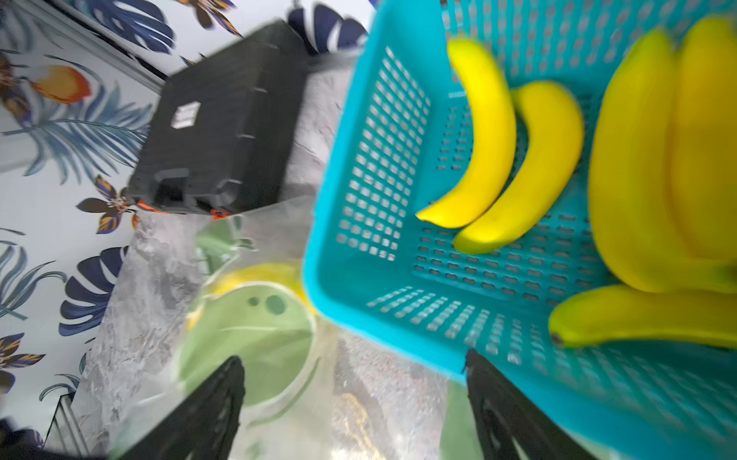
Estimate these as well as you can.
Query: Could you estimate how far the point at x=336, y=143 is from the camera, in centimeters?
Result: 20.8 cm.
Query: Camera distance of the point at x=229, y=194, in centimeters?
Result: 33.0 cm.
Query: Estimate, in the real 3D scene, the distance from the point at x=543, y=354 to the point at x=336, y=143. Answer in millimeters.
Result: 186 mm.
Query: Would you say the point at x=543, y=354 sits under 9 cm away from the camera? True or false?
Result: False.
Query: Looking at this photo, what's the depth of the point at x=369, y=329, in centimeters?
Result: 15.0 cm.
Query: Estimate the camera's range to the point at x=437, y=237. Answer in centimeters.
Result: 25.2 cm.
